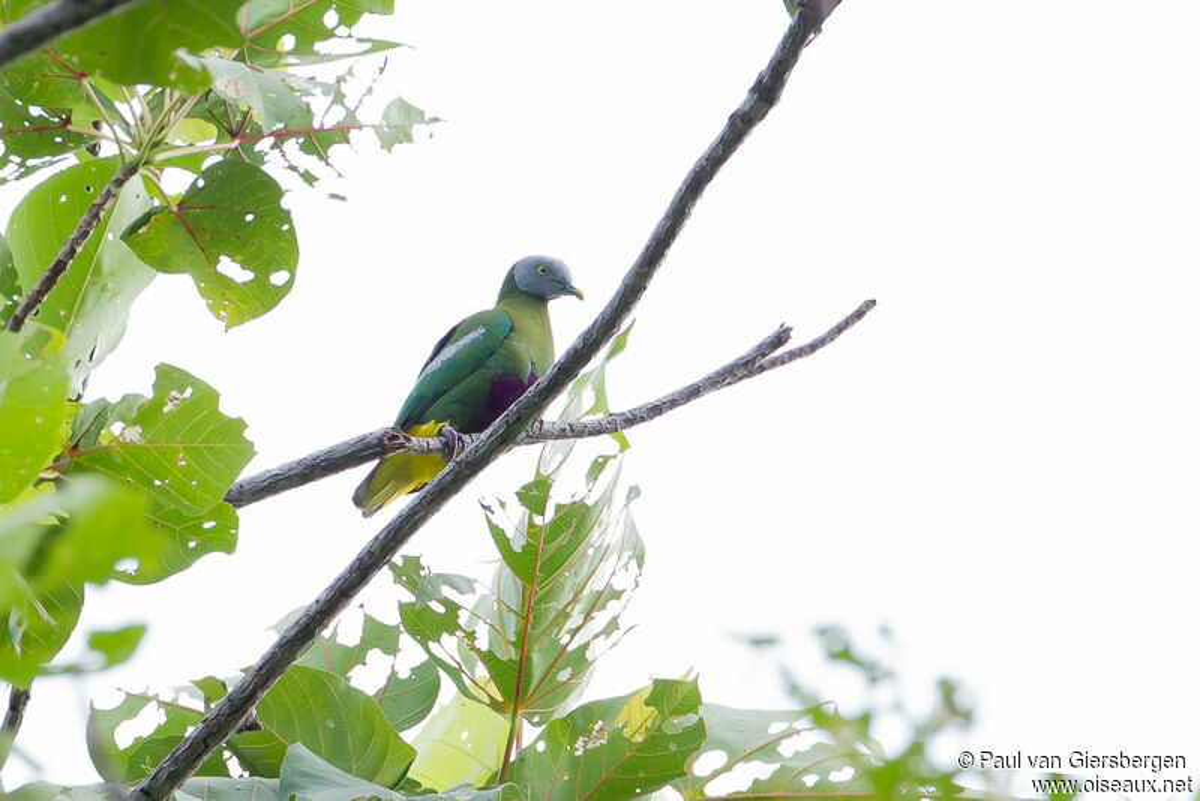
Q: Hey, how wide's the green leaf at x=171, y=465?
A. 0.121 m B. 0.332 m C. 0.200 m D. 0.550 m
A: A
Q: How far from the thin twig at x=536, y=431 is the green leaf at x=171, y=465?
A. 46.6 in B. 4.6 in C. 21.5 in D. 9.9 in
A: D
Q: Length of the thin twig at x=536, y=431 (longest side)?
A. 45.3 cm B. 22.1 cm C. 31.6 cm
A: A
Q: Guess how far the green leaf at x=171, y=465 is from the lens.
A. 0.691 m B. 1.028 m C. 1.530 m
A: B
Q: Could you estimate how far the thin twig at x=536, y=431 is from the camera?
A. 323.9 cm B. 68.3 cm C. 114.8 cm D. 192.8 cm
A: C
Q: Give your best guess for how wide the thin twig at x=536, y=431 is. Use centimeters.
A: 1.2 cm
